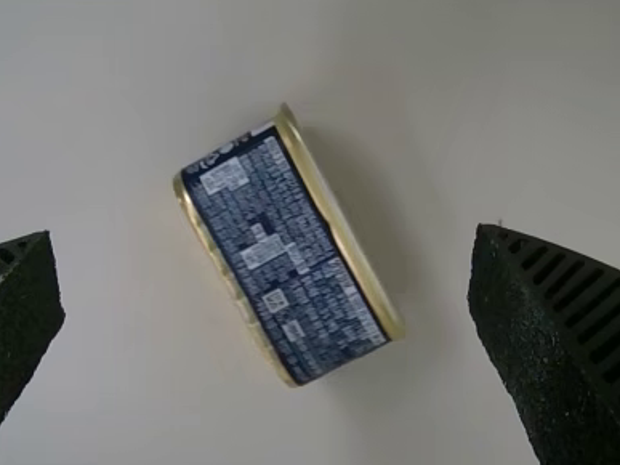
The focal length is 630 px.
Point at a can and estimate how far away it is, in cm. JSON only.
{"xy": [284, 257], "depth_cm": 22.6}
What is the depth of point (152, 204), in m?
0.276
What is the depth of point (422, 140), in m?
0.275
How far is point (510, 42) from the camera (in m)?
0.272
